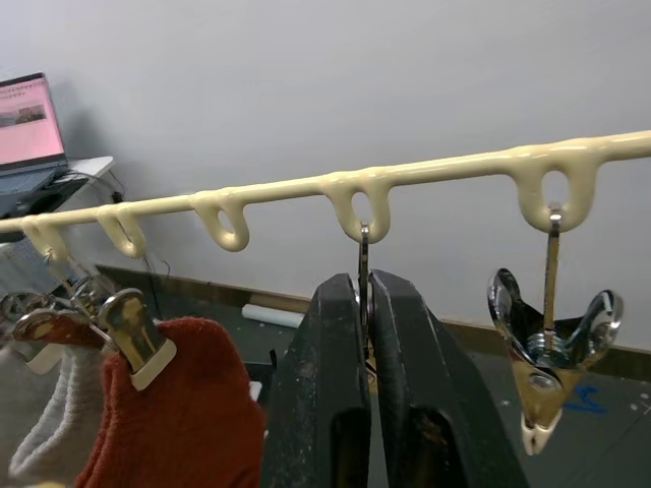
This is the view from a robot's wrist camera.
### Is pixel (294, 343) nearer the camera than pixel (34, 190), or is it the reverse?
In this photo, of pixel (294, 343) and pixel (34, 190), the one closer to the camera is pixel (294, 343).

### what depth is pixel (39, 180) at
From where the picture was taken, pixel (39, 180) is about 94.0 cm away.

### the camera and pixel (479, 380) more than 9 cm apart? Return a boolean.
false

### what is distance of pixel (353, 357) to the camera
In this image, the depth of pixel (353, 357) is roughly 6.7 cm.

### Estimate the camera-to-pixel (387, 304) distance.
Looking through the camera, pixel (387, 304) is about 8.1 cm away.

